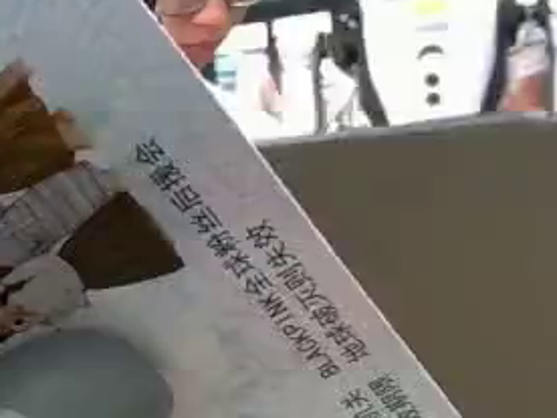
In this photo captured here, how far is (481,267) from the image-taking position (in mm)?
292

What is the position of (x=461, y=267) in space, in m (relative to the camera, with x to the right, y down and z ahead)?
(0.056, 0.020, 0.292)

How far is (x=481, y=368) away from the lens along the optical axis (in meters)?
0.304

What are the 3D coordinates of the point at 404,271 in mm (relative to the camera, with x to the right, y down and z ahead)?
(39, 21, 295)

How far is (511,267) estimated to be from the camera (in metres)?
0.291

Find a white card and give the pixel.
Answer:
(105, 253)

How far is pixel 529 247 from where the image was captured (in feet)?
0.948

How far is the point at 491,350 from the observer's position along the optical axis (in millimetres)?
302

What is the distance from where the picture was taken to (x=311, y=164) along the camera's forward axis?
285mm

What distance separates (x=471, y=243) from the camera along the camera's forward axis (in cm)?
29.0

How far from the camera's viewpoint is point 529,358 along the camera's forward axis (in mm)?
302
